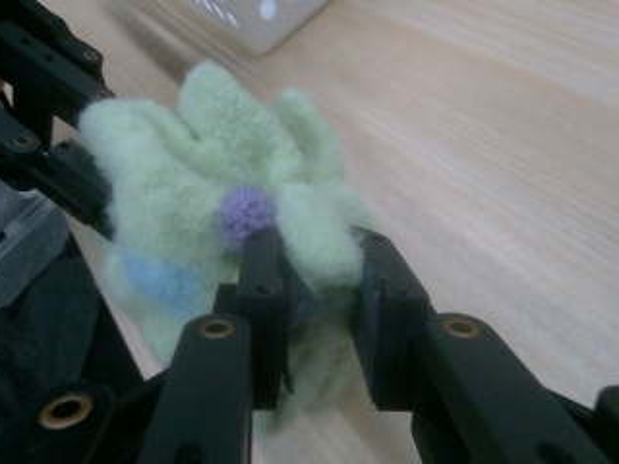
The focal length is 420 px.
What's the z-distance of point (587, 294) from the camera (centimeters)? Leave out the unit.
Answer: 12.6
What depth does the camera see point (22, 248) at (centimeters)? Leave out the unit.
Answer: 125.7
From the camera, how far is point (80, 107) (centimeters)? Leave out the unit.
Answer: 15.4
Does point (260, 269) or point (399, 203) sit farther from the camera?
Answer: point (399, 203)
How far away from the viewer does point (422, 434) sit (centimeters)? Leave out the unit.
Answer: 7.0
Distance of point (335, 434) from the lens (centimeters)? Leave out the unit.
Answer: 12.6
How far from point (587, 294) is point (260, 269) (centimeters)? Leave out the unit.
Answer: 10.1
